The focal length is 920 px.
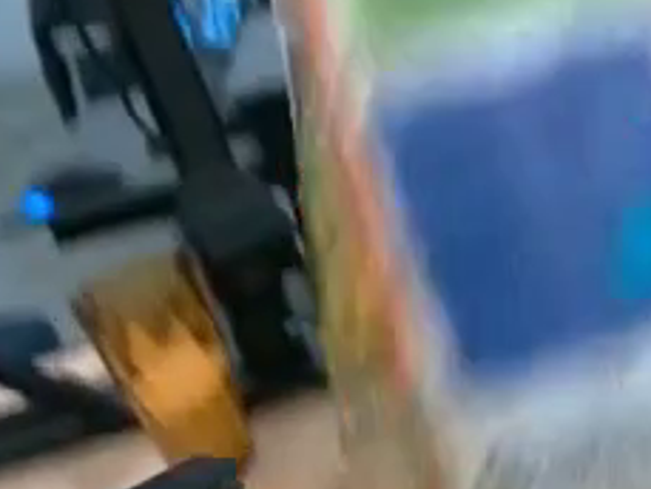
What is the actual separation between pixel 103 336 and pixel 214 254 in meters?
0.097

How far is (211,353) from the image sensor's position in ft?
2.199

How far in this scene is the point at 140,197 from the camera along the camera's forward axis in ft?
4.042

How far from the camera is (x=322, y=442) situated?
2.270ft

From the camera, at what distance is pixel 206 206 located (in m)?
0.707

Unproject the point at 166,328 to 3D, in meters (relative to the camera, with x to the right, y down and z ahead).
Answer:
(-0.108, 0.060, 0.670)

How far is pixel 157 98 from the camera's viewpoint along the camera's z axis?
693mm

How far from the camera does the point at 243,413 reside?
691 mm

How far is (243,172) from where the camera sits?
72.8 cm

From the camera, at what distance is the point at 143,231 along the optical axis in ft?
4.217

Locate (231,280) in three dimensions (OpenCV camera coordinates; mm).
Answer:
(-66, 27, 706)

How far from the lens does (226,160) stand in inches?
28.33

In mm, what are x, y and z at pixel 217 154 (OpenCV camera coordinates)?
(-76, -65, 714)
